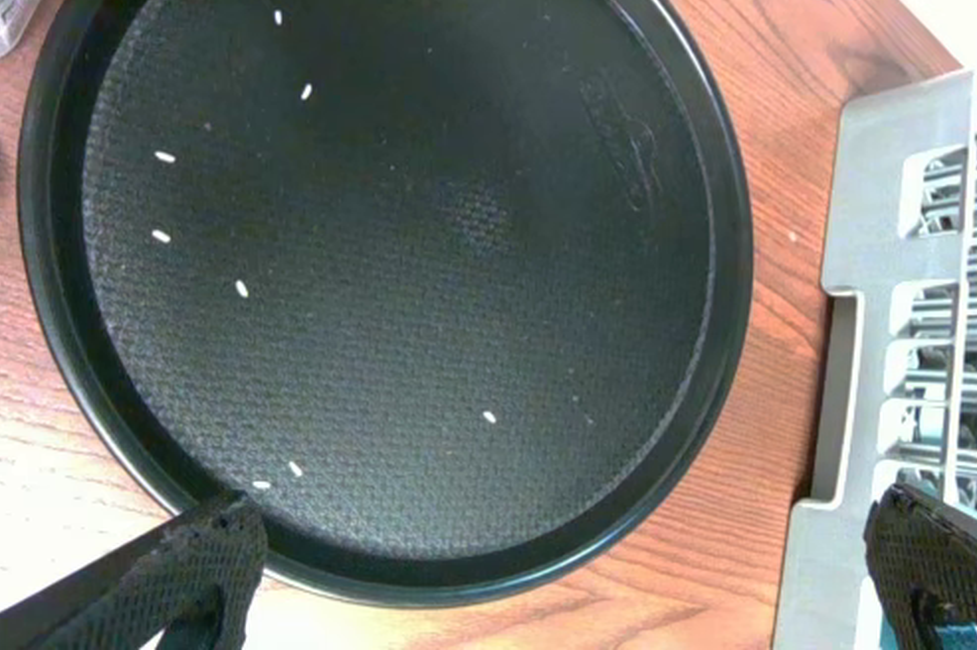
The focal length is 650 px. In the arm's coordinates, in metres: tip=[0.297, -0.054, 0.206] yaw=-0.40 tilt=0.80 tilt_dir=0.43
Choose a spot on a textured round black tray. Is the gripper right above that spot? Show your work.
Textured round black tray: at (405, 234)
Spot straight below the gripper: (278, 415)
Error right in the image: about 0.052 m
Error up in the image: about 0.083 m
Image right, in the arm's axes = (cos(yaw), sin(yaw)) = (cos(-0.40), sin(-0.40)) = (0.921, -0.389)
Image up, in the arm's axes = (-sin(yaw), cos(yaw)) = (0.389, 0.921)
Move = error right * image right + error up * image up = 0.052 * (0.921, -0.389) + 0.083 * (0.389, 0.921) = (0.080, 0.056) m
New position = tip + move = (0.297, -0.054) + (0.080, 0.056) = (0.377, 0.002) m
Distance to move = sqrt(0.080^2 + 0.056^2) = 0.098 m
Lined up (within 0.02 m)? 0.098 >= 0.02, so no
